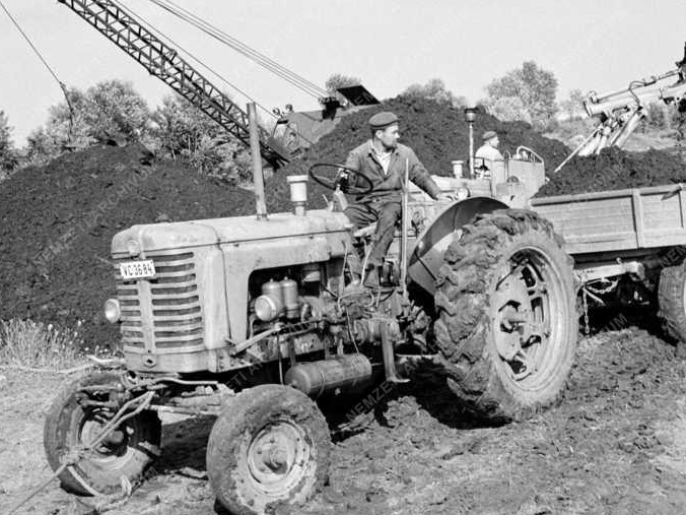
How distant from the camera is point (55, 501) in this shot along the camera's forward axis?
5468mm

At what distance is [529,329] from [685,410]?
1.11 meters

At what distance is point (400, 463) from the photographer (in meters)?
5.43

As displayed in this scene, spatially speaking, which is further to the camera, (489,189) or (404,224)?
(489,189)

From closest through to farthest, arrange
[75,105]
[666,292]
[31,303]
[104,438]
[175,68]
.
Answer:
[104,438] < [666,292] < [31,303] < [175,68] < [75,105]

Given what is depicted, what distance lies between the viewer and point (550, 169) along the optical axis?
1535 cm

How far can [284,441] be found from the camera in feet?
15.5

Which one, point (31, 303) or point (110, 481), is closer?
point (110, 481)

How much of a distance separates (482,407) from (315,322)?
1.16 meters

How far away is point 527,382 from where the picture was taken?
6.10 meters

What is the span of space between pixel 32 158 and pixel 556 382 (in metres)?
21.1

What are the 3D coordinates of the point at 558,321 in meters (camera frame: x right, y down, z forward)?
(1.48, 0.44, 6.32)

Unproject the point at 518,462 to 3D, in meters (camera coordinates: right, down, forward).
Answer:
(0.98, 1.15, 5.22)

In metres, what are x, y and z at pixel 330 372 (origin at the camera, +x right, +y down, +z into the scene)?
(-0.07, 0.64, 5.26)

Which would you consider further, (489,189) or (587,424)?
(489,189)

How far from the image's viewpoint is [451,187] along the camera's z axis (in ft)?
23.2

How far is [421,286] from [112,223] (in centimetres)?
911

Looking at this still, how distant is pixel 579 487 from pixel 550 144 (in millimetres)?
12962

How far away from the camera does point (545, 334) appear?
631 centimetres

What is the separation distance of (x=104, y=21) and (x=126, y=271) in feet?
50.7

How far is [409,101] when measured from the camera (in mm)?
18330

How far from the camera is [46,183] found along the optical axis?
1579cm

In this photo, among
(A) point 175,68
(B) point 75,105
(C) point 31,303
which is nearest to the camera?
(C) point 31,303
